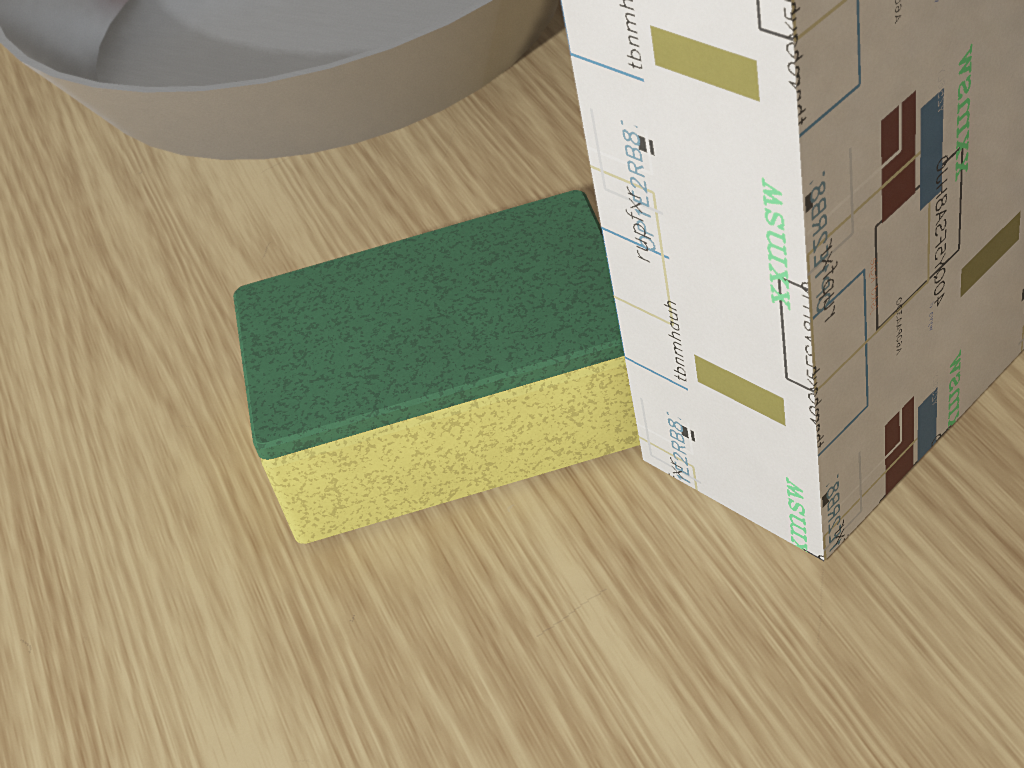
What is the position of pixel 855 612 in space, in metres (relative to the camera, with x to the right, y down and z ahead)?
(0.080, 0.053, 0.344)

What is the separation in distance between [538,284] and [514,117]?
0.474 feet

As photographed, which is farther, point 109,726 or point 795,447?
point 109,726

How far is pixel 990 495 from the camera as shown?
0.361 metres

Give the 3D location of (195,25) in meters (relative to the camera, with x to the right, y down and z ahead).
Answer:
(-0.127, -0.144, 0.596)

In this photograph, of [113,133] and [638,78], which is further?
[113,133]

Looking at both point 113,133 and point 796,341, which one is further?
point 113,133

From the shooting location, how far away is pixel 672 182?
1.005 ft

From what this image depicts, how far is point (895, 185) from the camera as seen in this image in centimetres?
30.5

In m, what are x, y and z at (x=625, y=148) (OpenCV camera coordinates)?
(0.024, -0.049, 0.311)

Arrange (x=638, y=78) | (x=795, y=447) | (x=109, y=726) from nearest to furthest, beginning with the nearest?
1. (x=638, y=78)
2. (x=795, y=447)
3. (x=109, y=726)

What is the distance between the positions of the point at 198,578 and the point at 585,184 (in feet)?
0.595

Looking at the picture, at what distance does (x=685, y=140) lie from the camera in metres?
0.295

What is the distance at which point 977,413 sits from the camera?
38.1cm

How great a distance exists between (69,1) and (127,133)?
8.6 centimetres

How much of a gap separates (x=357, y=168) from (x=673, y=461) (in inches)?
7.39

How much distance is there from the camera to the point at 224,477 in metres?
0.414

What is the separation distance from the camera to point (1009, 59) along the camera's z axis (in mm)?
319

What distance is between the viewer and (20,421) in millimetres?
447

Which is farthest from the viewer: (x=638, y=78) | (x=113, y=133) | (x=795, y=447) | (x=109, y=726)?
(x=113, y=133)

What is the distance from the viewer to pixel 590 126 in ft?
1.033

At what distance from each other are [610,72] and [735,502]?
12.1 centimetres

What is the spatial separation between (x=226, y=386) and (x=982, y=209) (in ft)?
0.727
